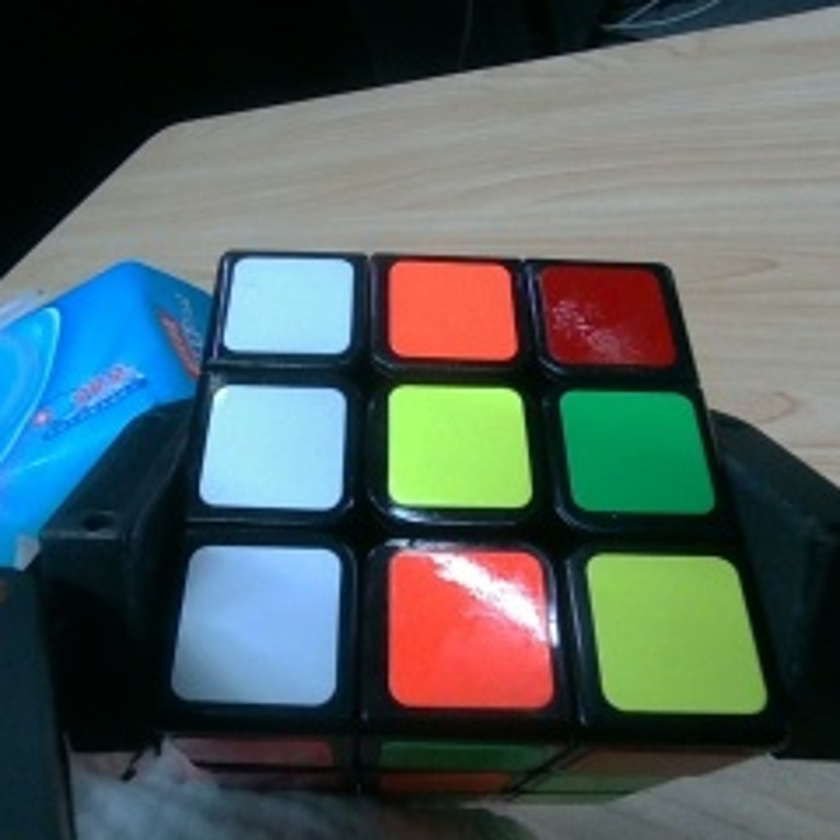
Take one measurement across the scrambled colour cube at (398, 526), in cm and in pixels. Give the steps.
Real size ≈ 5.8 cm
Opposite edges: (186, 518), (739, 539)
Size in pixels = √((739 − 186)² + (539 − 518)²) = 553 px
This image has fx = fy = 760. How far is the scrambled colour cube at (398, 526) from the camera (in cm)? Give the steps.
Depth = focal length × real size / size in pixels = 760 × 5.8 / 553 = 8.0 cm
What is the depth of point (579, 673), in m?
0.070
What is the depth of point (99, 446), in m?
0.242
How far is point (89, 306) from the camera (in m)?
0.301
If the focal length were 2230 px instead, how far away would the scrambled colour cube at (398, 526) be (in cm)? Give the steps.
Depth = focal length × real size / size in pixels = 2230 × 5.8 / 553 = 23.4 cm
